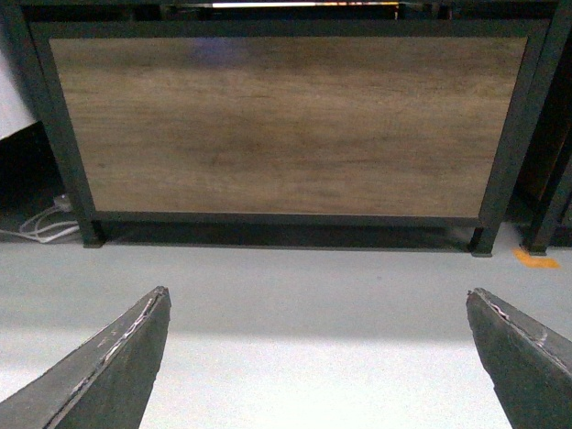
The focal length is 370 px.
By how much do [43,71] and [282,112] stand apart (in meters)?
0.510

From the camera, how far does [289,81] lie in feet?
2.460

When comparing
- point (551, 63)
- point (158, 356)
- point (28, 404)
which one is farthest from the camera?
point (551, 63)

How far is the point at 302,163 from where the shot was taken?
83.9cm

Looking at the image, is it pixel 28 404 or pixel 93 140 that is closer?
pixel 28 404

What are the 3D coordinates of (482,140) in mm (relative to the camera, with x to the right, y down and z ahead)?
(430, -162, 795)

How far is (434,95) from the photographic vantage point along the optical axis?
75.3cm

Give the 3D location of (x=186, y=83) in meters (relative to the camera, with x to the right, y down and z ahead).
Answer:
(-0.207, -0.272, 0.760)

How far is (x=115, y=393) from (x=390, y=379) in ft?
2.189

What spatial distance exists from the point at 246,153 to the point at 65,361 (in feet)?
2.573

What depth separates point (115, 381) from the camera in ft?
0.239

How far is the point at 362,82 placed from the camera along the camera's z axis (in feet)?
2.445

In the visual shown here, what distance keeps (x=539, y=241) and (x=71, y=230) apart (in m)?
1.327

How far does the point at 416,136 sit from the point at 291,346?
51.6 centimetres

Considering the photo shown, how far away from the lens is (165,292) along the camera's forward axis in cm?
9.9

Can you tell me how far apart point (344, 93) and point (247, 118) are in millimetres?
210

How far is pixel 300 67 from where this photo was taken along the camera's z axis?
0.736m

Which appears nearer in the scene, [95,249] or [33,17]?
[33,17]

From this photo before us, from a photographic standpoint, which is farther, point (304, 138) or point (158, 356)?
point (304, 138)

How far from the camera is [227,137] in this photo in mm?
816

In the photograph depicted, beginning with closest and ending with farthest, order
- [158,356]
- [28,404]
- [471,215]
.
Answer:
[28,404] → [158,356] → [471,215]

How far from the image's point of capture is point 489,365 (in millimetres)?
90

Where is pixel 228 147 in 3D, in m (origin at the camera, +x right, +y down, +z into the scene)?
(-0.129, -0.152, 0.828)
